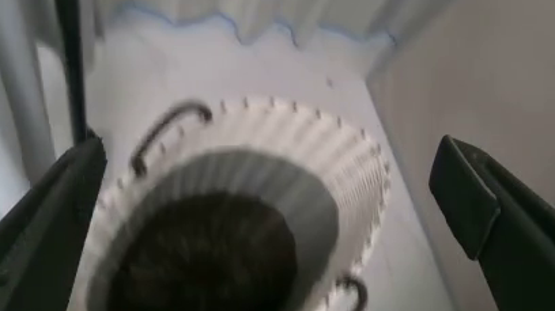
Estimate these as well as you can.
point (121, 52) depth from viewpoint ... 1207 millimetres
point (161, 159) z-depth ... 605 millimetres
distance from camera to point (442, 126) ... 1211 millimetres
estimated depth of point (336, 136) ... 758 millimetres
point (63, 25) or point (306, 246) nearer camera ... point (63, 25)
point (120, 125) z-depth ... 1099 millimetres
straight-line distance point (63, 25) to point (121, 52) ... 775 millimetres
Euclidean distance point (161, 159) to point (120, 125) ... 556 millimetres
